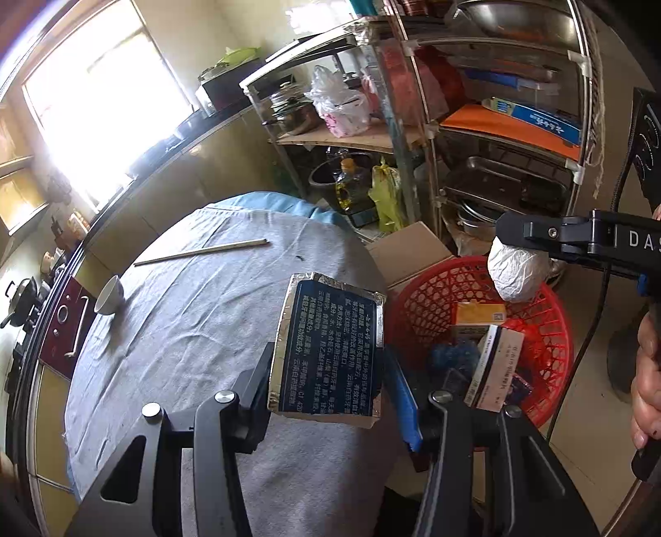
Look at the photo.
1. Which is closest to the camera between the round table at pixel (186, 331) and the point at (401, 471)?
The point at (401, 471).
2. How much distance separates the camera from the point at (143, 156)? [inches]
43.5 inches.
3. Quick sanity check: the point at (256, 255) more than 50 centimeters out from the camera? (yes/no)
No.
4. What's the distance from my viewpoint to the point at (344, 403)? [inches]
4.0 inches.
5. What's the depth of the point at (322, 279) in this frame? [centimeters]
12.4 centimeters.
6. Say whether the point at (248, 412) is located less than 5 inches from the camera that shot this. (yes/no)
Yes.
